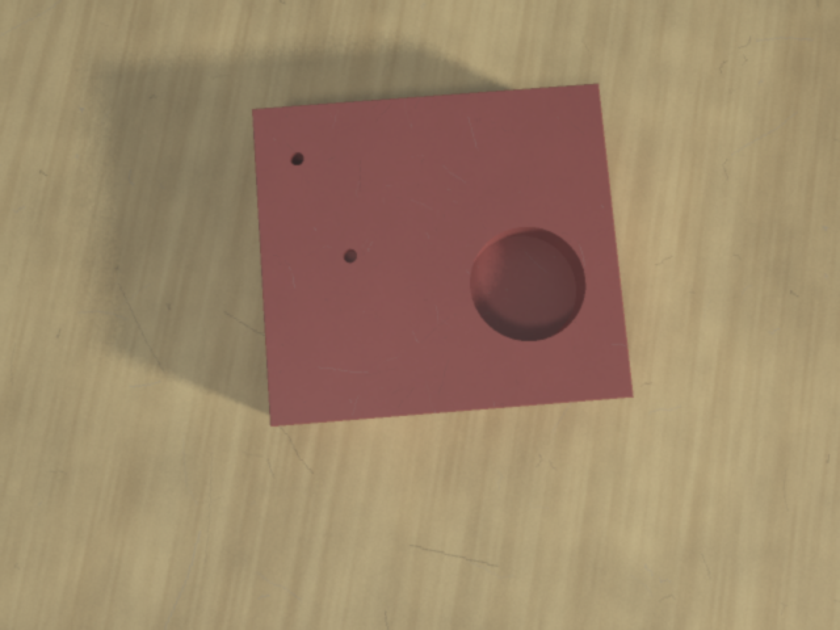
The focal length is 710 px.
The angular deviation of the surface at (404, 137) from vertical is 90°.
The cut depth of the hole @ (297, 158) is 1 cm.
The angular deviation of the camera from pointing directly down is 6°.
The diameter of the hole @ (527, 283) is 4 cm.
